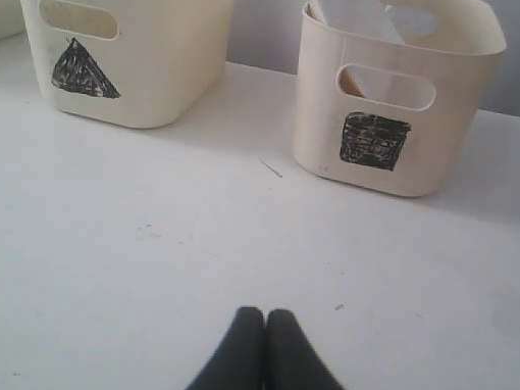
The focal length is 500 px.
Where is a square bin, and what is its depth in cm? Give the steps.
Pixel: (450, 117)
Endpoints: (298, 62), (477, 107)
Apparent span = sqrt((477 - 298)^2 + (107 - 62)^2) = 185 px
Physical span: about 15.0 cm
Distance = focal length * physical span / apparent span = 500 * 15.0 / 185 = 40.5 cm
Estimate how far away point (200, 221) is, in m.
0.41
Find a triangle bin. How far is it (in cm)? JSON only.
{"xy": [165, 55], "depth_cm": 49.2}
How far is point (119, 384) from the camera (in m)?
0.28
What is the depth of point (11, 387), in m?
0.27
